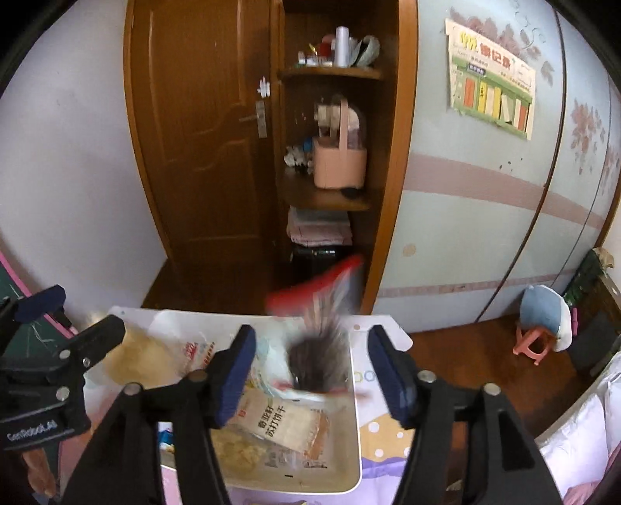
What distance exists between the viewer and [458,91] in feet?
1.368

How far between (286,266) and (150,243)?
0.935 meters

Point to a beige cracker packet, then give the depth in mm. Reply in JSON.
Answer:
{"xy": [287, 424], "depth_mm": 246}

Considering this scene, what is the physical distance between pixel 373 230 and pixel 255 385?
23.42 inches

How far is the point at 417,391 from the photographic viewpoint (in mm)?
70

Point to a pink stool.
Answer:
[532, 342]

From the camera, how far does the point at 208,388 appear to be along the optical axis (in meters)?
0.072

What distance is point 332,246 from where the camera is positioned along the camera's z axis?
3.391 feet

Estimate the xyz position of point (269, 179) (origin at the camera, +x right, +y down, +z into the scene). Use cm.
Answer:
(-22.3, -48.1, 122.0)

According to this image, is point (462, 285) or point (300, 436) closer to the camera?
point (300, 436)

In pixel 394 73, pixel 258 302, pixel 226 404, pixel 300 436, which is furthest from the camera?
pixel 258 302

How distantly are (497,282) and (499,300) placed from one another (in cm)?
19.8

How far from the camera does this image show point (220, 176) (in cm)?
119.0

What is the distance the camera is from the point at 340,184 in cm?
77.6

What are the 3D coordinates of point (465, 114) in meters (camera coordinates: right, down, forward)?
(0.437, -0.435, 0.459)

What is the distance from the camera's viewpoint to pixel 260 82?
34.28 inches

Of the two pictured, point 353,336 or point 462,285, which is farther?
point 462,285

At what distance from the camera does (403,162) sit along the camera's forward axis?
56.2 cm

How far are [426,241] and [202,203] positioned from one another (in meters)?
1.217
